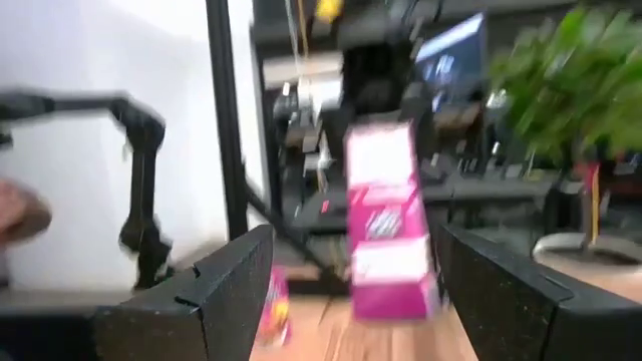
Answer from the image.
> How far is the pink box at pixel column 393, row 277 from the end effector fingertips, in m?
Roughly 0.081m.
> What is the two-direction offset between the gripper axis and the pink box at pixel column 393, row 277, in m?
0.026m right; 0.056m down.
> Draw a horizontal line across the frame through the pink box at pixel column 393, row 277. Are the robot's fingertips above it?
Yes.
